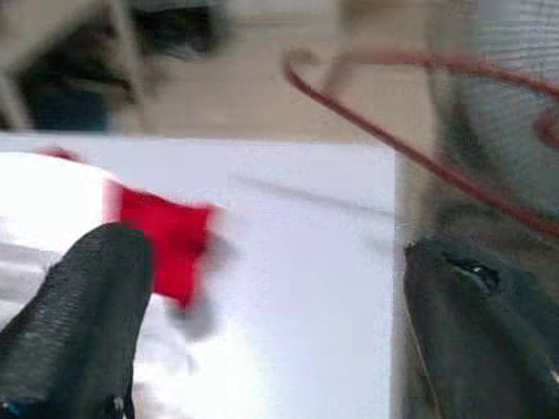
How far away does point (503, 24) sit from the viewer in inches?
20.80

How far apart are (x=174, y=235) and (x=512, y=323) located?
29.2 centimetres

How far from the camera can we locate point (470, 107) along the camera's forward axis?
583 mm

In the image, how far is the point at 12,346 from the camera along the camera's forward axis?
5.9cm

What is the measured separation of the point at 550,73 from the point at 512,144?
0.267 feet

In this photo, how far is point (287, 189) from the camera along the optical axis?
0.409 metres

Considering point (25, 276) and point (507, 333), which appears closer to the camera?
point (507, 333)

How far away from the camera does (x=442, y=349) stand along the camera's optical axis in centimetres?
8.6

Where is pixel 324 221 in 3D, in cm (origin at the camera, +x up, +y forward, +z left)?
(-1.0, 38.2, -3.1)

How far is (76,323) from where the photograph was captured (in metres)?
0.063

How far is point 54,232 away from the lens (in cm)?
25.8

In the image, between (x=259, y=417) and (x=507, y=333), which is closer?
(x=507, y=333)

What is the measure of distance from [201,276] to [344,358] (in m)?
0.109

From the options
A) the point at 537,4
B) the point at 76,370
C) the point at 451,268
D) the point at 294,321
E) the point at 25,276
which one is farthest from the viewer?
the point at 537,4

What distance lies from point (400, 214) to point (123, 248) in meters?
0.318

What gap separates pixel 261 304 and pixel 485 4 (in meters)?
0.389

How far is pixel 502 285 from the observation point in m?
0.078

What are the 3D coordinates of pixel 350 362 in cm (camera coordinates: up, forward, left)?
(-8.4, 29.5, -3.8)

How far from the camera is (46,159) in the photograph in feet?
0.939

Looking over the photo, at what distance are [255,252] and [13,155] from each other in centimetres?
16.5

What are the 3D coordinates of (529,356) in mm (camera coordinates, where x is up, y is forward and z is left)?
(-18, 65, -29)

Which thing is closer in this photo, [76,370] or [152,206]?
[76,370]

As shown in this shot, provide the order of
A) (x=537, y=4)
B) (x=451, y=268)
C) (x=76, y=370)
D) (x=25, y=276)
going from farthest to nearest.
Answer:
(x=537, y=4)
(x=25, y=276)
(x=451, y=268)
(x=76, y=370)
